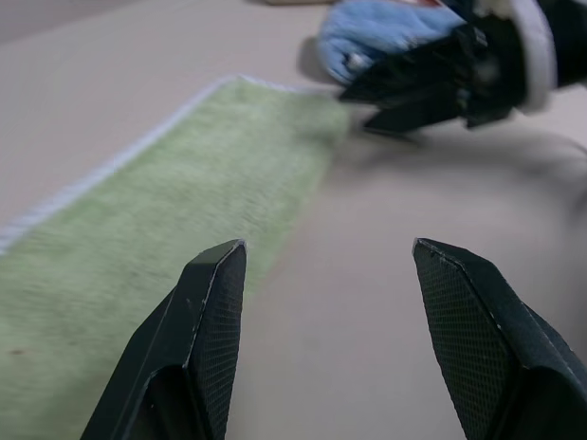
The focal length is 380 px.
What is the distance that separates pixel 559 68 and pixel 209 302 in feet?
0.787

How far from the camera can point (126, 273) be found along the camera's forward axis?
0.168m

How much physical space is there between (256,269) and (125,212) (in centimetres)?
7.8

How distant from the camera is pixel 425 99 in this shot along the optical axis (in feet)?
0.775

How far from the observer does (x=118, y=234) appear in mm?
185

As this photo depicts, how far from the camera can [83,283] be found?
6.39 inches

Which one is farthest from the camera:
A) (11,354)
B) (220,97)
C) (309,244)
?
(220,97)

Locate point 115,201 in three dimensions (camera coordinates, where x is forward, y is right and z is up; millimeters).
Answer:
(206, -98, 10)

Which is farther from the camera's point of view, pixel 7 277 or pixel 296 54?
pixel 296 54

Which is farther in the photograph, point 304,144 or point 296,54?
point 296,54

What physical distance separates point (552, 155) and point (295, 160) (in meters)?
0.194

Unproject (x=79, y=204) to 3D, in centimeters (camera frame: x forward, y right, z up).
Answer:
(20.6, -11.8, 0.9)

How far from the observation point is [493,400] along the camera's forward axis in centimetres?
6.4

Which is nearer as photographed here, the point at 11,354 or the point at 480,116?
the point at 11,354

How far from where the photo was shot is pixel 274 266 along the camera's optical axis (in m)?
0.186

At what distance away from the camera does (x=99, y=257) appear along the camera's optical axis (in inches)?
6.84

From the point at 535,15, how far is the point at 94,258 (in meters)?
0.262

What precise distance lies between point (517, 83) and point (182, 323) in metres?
0.228

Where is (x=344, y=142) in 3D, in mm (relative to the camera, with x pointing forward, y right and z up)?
(269, 37, 55)

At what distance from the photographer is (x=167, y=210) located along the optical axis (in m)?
0.199

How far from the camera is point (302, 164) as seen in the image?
0.800 ft

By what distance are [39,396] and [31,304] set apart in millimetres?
41

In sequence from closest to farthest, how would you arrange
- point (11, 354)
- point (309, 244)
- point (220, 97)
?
point (11, 354), point (309, 244), point (220, 97)
